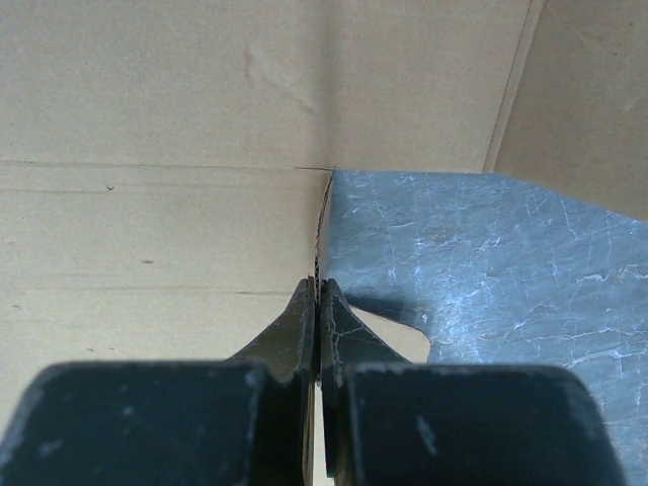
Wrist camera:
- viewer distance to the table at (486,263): 0.186 meters.
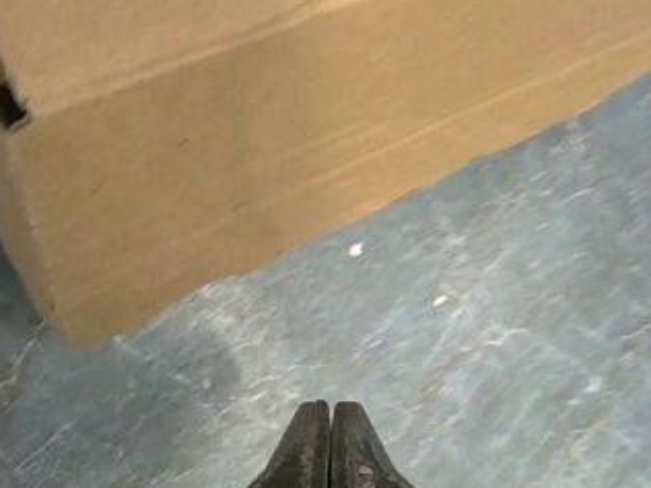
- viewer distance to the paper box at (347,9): 0.108 meters.
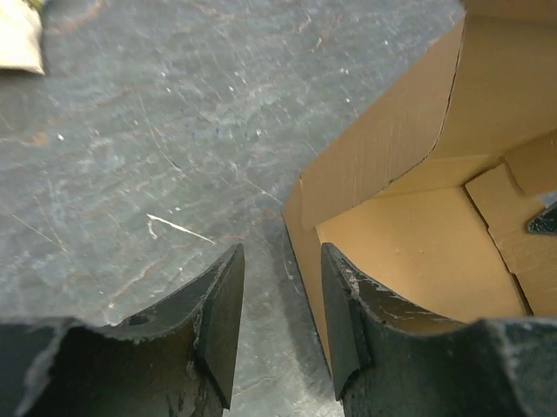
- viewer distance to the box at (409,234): 0.372 meters.
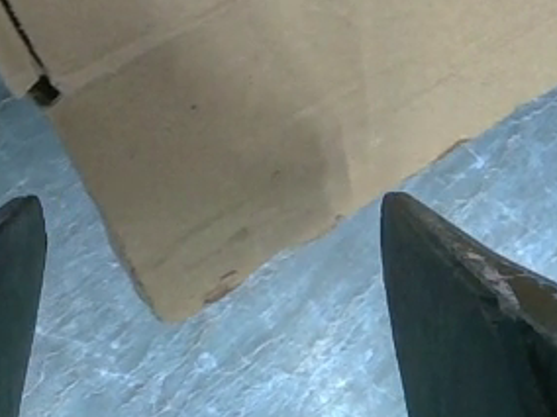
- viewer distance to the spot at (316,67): 0.140 meters.
